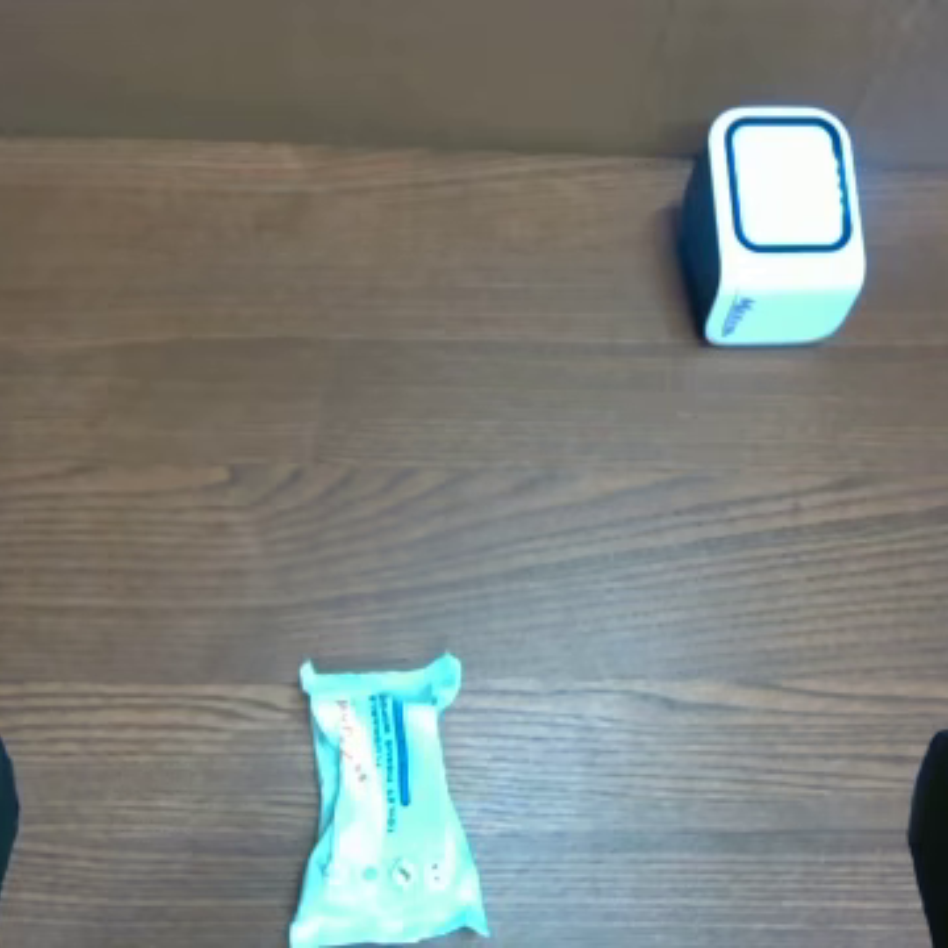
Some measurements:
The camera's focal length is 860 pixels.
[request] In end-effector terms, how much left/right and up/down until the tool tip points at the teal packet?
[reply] 26mm left, 250mm down
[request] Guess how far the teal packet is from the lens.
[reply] 366mm
